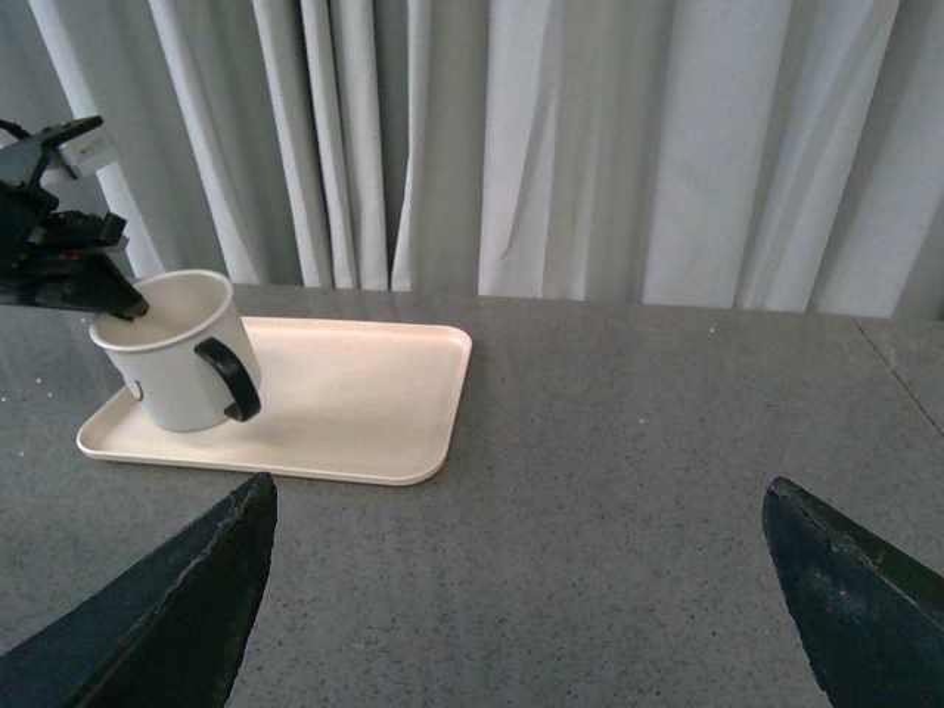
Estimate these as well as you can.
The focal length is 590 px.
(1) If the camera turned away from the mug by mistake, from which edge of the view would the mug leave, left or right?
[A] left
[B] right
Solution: A
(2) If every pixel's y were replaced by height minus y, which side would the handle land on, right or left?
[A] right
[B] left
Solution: B
